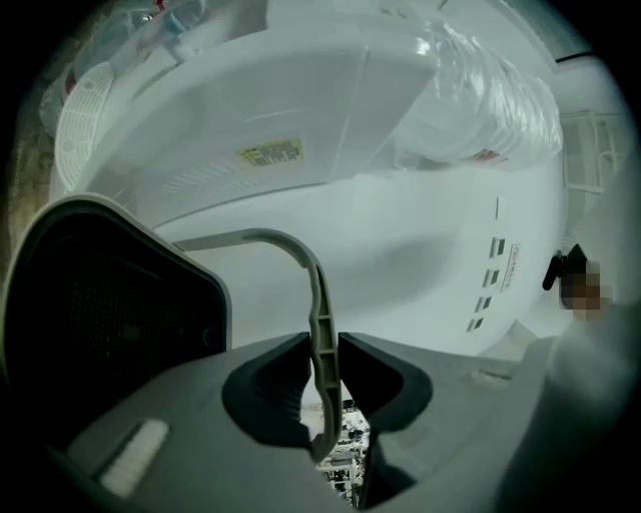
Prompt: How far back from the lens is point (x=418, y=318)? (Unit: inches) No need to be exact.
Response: 18 in

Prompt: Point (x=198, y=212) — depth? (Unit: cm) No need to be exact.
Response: 32 cm

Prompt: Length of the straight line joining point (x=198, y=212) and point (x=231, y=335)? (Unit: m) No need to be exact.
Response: 0.39 m

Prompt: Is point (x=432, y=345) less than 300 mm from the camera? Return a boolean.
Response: false

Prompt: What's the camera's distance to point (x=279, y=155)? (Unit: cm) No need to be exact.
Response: 15 cm

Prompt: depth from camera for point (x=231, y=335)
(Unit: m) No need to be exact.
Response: 0.43 m

